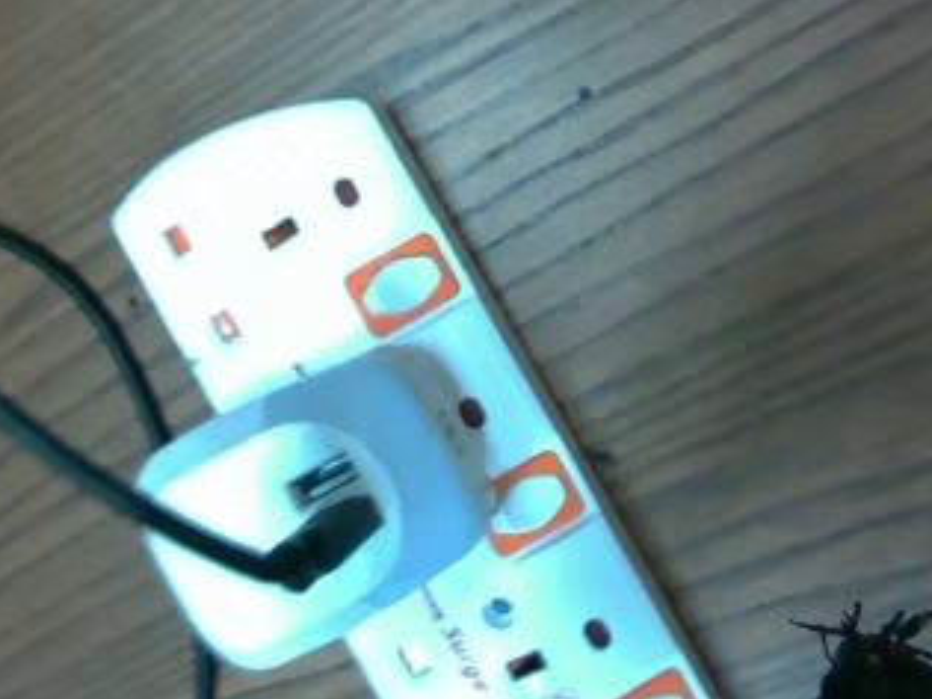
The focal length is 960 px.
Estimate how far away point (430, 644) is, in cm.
21.4
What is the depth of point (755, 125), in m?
0.206
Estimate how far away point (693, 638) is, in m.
0.225
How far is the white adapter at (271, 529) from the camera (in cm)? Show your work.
Physical span ~ 6.5 cm
Endpoints: (166, 577), (463, 444)
Span in pixels = sqrt((463 - 166)**2 + (577 - 444)**2) = 325 px
Depth = focal length * physical span / span in pixels = 960 * 6.5 / 325 = 19.2 cm
